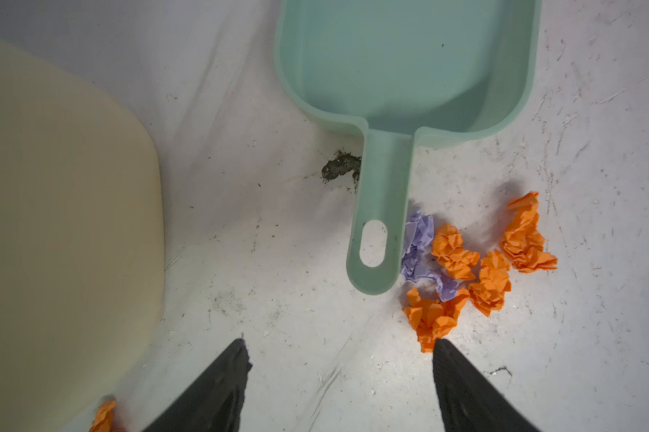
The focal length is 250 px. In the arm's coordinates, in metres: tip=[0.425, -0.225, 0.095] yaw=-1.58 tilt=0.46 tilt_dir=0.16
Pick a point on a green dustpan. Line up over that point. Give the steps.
Green dustpan: at (408, 73)
Going straight down, the gripper lands at: (349, 292)
Error right in the image ≈ 0.039 m
Error up in the image ≈ 0.135 m
Image right, in the arm's axes = (cos(yaw), sin(yaw)) = (cos(-1.58), sin(-1.58)) = (-0.009, -1.000)
Image up, in the arm's axes = (-sin(yaw), cos(yaw)) = (1.000, -0.009)
Move = error right × image right + error up × image up = 0.039 × (-0.009, -1.000) + 0.135 × (1.000, -0.009) = (0.135, -0.040) m
Goal = tip + move = (0.425, -0.225) + (0.135, -0.040) = (0.560, -0.265) m
Distance to move = √(0.135² + (-0.040)²) = 0.141 m
Lined up already (within 0.02 m)? 0.141 ≥ 0.02, so no
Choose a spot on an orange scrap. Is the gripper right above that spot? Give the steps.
Orange scrap: at (522, 242)
Going straight down, the gripper lands at: (349, 292)
Error right in the image ≈ 0.105 m
Error up in the image ≈ 0.035 m
Image right, in the arm's axes = (cos(yaw), sin(yaw)) = (cos(-1.58), sin(-1.58)) = (-0.009, -1.000)
Image up, in the arm's axes = (-sin(yaw), cos(yaw)) = (1.000, -0.009)
Move = error right × image right + error up × image up = 0.105 × (-0.009, -1.000) + 0.035 × (1.000, -0.009) = (0.034, -0.105) m
Goal = tip + move = (0.425, -0.225) + (0.034, -0.105) = (0.459, -0.330) m
Distance to move = √(0.034² + (-0.105)²) = 0.110 m
Lined up (within 0.02 m)? 0.110 ≥ 0.02, so no
